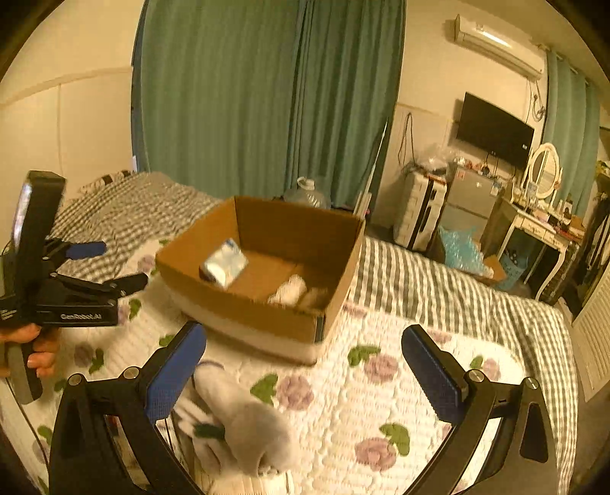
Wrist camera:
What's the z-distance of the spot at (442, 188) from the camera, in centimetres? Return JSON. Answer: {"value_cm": 138.8}
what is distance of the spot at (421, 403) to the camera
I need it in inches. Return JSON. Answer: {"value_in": 8.8}
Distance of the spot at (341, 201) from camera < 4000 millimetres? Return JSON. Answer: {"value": true}
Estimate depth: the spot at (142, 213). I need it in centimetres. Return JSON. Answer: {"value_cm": 49.7}
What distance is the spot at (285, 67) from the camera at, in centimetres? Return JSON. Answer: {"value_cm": 150.5}
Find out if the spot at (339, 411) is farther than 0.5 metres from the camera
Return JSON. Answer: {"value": false}
